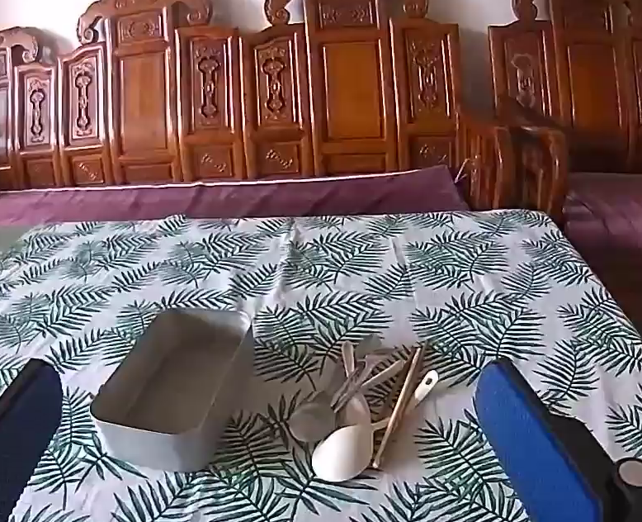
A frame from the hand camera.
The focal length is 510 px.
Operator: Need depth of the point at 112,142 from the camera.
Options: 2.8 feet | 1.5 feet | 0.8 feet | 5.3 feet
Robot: 5.3 feet
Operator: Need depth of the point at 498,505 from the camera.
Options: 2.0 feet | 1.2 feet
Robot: 1.2 feet
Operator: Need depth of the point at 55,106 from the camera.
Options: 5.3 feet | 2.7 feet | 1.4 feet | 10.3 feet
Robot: 5.3 feet
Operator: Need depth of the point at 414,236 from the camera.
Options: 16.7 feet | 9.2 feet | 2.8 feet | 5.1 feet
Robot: 2.8 feet
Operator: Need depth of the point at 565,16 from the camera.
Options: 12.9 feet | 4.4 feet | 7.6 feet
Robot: 4.4 feet
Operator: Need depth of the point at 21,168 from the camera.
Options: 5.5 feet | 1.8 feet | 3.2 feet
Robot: 5.5 feet
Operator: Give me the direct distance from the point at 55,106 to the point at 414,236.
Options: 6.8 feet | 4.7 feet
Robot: 4.7 feet
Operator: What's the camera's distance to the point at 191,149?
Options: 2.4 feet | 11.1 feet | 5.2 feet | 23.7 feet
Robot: 5.2 feet
